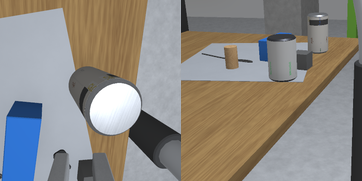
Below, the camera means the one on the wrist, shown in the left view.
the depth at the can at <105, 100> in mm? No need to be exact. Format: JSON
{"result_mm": 156}
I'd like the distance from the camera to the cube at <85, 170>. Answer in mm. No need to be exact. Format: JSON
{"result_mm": 289}
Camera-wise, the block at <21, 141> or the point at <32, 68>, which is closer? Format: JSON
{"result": "block at <21, 141>"}
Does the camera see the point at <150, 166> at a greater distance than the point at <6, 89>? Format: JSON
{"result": true}
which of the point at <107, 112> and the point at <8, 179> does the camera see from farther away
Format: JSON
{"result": "point at <8, 179>"}
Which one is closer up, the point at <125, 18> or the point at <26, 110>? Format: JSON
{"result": "point at <26, 110>"}
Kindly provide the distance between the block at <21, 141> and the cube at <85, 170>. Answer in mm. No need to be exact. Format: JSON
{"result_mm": 146}
